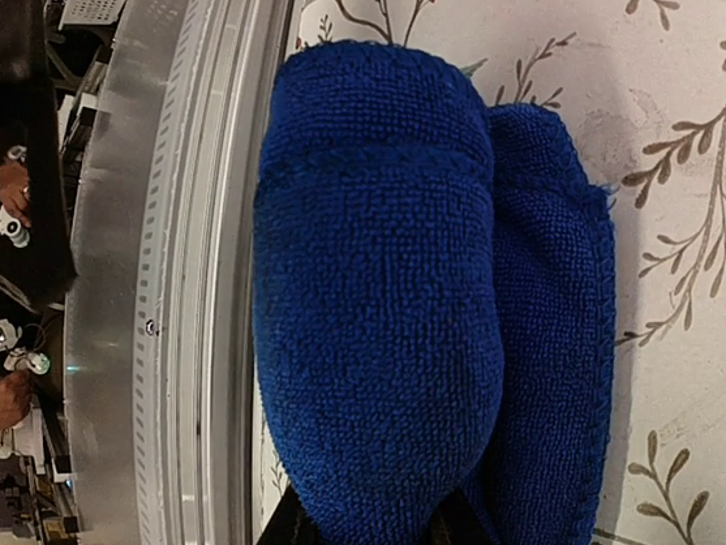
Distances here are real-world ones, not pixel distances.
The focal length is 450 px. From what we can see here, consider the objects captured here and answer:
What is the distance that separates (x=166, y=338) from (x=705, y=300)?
25.9 centimetres

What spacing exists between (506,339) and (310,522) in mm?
53

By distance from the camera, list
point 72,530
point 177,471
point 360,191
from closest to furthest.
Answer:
point 360,191 → point 177,471 → point 72,530

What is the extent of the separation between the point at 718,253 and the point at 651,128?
0.032m

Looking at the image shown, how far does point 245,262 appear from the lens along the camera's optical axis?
221 mm

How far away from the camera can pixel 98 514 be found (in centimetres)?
40.4

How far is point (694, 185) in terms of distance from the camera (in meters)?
0.074

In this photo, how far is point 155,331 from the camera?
25.4 centimetres

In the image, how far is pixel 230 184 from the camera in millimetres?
214

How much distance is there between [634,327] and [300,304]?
69mm

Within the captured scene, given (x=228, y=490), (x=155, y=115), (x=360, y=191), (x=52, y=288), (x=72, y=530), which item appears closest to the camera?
(x=360, y=191)

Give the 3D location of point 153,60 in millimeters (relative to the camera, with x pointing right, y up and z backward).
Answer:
(-203, 202, -362)

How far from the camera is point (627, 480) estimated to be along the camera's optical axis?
3.09 inches

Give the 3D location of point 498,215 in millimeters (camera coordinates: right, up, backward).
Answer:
(30, 12, -94)

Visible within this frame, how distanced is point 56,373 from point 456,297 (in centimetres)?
90.1

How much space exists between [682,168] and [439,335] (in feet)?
0.214

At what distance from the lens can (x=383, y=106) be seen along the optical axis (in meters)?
0.070

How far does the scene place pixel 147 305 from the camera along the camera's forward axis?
0.274 m

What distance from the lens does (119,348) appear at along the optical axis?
32.3cm

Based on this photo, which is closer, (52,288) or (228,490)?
(52,288)

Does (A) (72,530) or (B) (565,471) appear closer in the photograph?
(B) (565,471)

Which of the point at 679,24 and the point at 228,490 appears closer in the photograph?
the point at 679,24

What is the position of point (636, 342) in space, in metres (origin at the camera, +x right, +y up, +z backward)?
(0.058, -0.015, -0.082)
